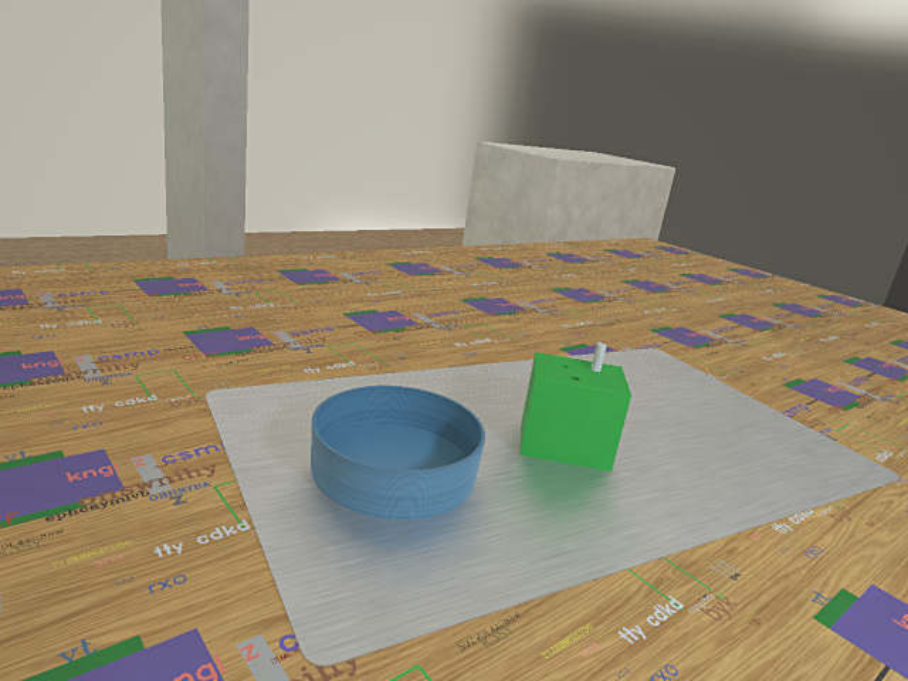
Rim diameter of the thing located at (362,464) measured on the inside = 13 cm
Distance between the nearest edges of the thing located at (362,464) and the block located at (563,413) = 5 cm
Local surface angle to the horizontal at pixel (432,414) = 87°
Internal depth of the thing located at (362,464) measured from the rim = 4 cm
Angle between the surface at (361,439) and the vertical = 90°
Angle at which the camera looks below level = 21°
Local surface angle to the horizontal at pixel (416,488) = 88°
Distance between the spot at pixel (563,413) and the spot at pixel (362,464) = 18 cm
